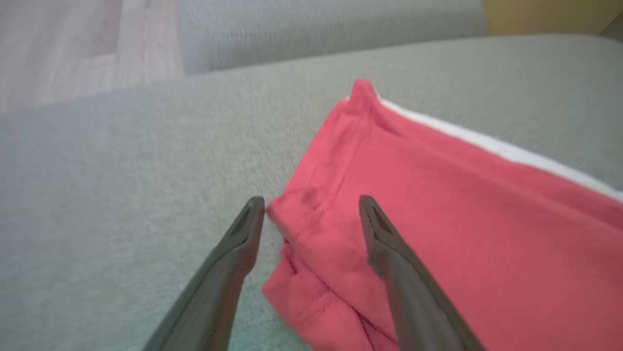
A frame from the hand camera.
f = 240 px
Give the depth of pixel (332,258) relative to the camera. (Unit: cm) 10.6 cm.
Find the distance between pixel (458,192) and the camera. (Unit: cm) 13.0 cm.
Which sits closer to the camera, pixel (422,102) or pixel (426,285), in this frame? Pixel (426,285).
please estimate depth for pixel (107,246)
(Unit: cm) 11.9 cm.
